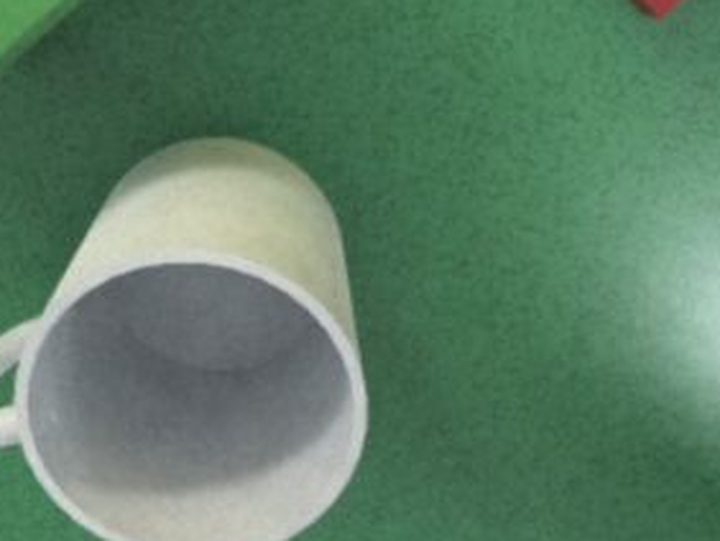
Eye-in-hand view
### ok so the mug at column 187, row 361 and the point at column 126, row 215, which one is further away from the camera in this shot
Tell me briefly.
The more distant is the mug at column 187, row 361.

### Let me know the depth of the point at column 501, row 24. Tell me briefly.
The depth is 33.6 centimetres.

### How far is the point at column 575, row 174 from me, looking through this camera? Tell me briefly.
Roughly 35.5 centimetres.

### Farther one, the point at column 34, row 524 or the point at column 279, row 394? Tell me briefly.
the point at column 34, row 524

